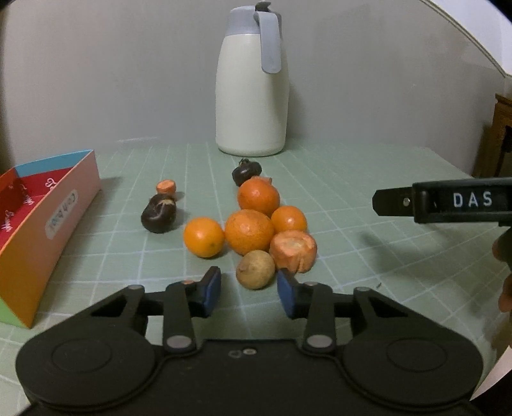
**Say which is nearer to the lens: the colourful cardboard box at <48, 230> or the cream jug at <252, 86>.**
the colourful cardboard box

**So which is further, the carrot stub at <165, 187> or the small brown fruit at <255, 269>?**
the carrot stub

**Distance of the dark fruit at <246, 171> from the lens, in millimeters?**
about 281 millimeters

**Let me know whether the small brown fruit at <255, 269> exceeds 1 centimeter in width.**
yes

